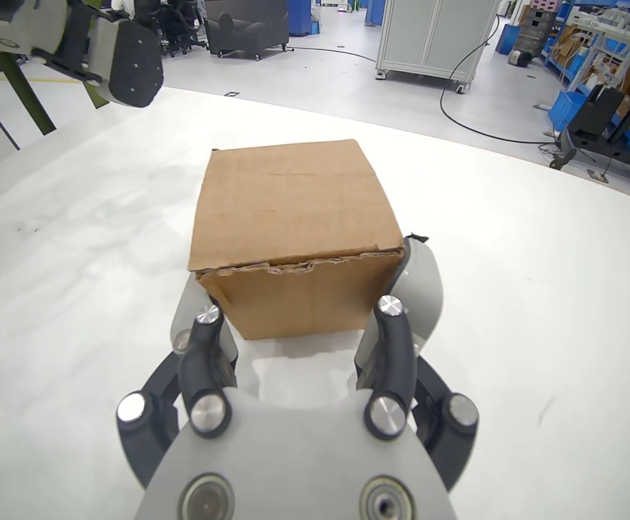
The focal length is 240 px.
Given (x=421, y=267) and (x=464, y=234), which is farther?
(x=464, y=234)

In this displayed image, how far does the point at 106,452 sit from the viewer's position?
116 mm

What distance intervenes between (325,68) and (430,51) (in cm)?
111.6

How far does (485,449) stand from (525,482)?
25mm

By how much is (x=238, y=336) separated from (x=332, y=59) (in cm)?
374.0

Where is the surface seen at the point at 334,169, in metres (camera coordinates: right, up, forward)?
(0.008, 0.044, 0.116)

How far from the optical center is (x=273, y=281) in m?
0.09

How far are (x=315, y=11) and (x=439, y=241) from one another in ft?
17.59

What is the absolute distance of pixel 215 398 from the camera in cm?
5.9

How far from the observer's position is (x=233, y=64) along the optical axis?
107.43 inches

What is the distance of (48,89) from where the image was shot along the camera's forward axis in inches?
94.90

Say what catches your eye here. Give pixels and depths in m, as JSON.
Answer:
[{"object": "carton", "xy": [291, 216], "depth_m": 0.097}]

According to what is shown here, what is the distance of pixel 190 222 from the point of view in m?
0.21

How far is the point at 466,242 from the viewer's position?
0.21 meters

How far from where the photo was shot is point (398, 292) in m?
0.09

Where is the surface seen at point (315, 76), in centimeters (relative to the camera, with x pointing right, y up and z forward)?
(-0.8, 196.5, 244.6)

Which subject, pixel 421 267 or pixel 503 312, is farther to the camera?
pixel 503 312

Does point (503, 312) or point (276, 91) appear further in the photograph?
point (276, 91)
